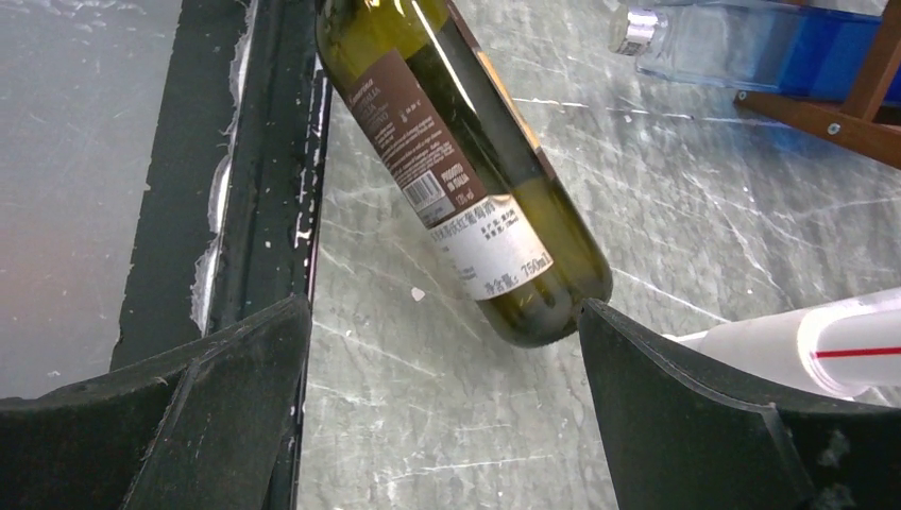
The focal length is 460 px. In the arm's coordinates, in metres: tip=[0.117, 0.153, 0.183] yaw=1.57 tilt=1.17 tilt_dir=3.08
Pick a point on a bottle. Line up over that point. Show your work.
Bottle: pixel (411, 73)
Where the gripper would land: (414, 354)
Offset right in the picture: about -0.012 m
Offset up in the picture: about 0.114 m
Picture right, in the arm's axes = (cos(yaw), sin(yaw)) = (cos(1.57), sin(1.57)) = (0.001, 1.000)
Picture up, in the arm's axes = (-sin(yaw), cos(yaw)) = (-1.000, 0.001)
Move = offset right * picture right + offset up * picture up = -0.012 * (0.001, 1.000) + 0.114 * (-1.000, 0.001) = (-0.114, -0.012) m
Target = tip + move = (0.117, 0.153) + (-0.114, -0.012) = (0.003, 0.141) m
Distance to move = sqrt((-0.114)^2 + (-0.012)^2) = 0.115 m
Lined up to begin with (within 0.02 m)? 0.115 >= 0.02, so no
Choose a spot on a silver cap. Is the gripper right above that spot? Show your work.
Silver cap: pixel (633, 21)
Where the gripper would land: (414, 354)
Offset right in the picture: about 0.146 m
Offset up in the picture: about 0.231 m
Picture right, in the arm's axes = (cos(yaw), sin(yaw)) = (cos(1.57), sin(1.57)) = (0.001, 1.000)
Picture up, in the arm's axes = (-sin(yaw), cos(yaw)) = (-1.000, 0.001)
Move = offset right * picture right + offset up * picture up = 0.146 * (0.001, 1.000) + 0.231 * (-1.000, 0.001) = (-0.231, 0.146) m
Target = tip + move = (0.117, 0.153) + (-0.231, 0.146) = (-0.114, 0.299) m
Distance to move = sqrt((-0.231)^2 + 0.146^2) = 0.273 m
Lined up (within 0.02 m)? 0.273 >= 0.02, so no
